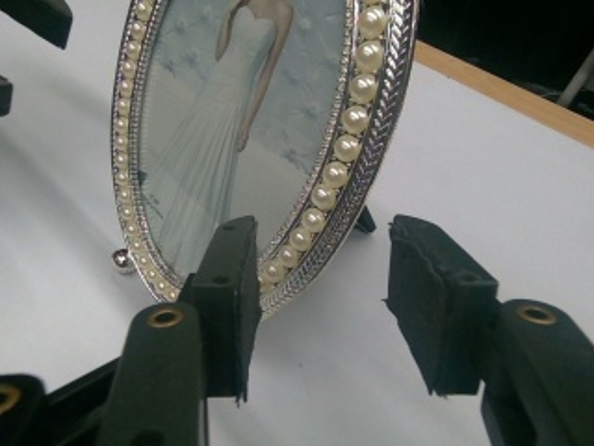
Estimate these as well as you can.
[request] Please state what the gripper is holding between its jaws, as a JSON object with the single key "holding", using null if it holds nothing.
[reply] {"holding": null}
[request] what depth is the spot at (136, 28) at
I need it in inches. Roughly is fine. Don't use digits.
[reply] Six inches.
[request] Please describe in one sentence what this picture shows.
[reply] The open dark jaws of a gripper are in front of an oval, silver-coloured picture frame decorated with pearl-like beads, which stands on a white surface and contains an image of a person in a pale dress.
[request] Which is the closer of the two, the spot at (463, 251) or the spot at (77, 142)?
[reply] The spot at (463, 251).
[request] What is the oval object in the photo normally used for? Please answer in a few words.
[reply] Displaying a photograph
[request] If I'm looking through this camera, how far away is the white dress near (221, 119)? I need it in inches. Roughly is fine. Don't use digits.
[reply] Six inches.
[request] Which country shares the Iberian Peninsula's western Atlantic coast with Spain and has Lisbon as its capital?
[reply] The country is Portugal.
